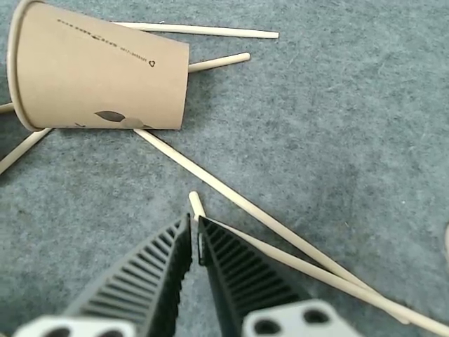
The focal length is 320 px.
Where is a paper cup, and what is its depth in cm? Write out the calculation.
Location: (83, 71)
Endpoints: (92, 127), (100, 20)
Apparent size = √((100 - 92)² + (127 - 20)²) = 107 px
True size ≈ 4.8 cm
Distance from the camera = focal length × true size / apparent size = 320 × 4.8 / 107 = 14.4 cm
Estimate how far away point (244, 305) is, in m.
0.082
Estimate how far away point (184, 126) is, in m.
0.180
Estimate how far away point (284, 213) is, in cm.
16.8
